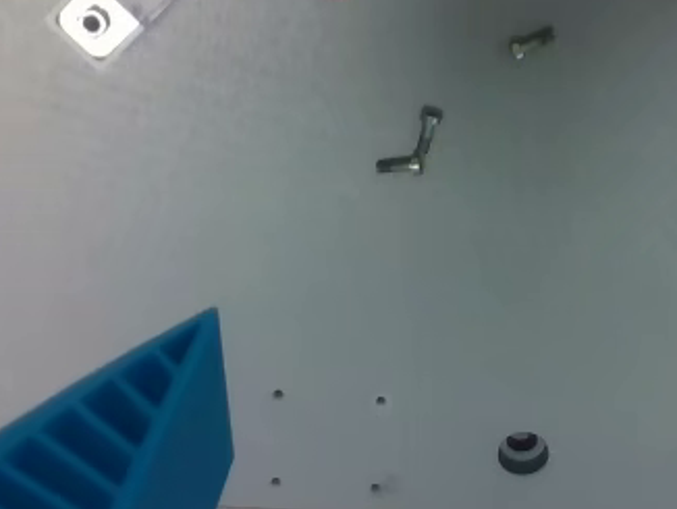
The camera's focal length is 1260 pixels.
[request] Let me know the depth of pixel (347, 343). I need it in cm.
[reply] That's 44.2 centimeters.
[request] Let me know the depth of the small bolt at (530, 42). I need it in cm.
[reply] That's 39.2 centimeters.
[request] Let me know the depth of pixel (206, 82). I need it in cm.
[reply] That's 40.6 centimeters.
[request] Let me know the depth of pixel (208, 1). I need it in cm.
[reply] That's 39.5 centimeters.
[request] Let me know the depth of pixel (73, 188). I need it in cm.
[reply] That's 42.5 centimeters.
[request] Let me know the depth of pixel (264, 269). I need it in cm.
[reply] That's 43.2 centimeters.
